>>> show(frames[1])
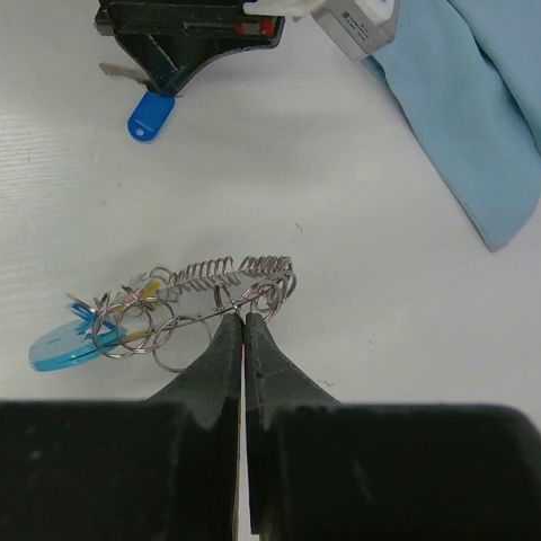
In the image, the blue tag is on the left.
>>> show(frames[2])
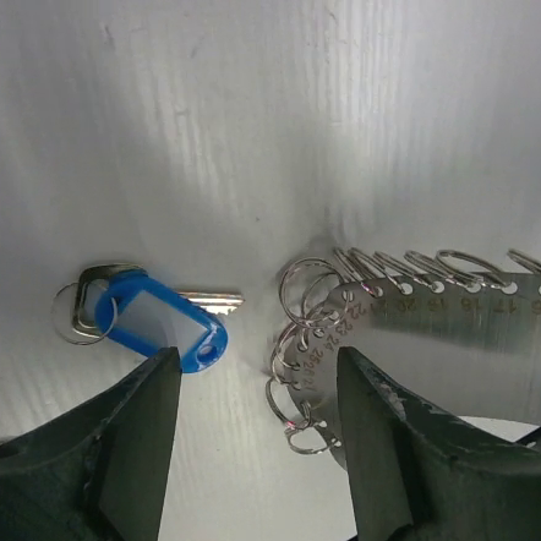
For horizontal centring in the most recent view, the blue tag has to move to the right.
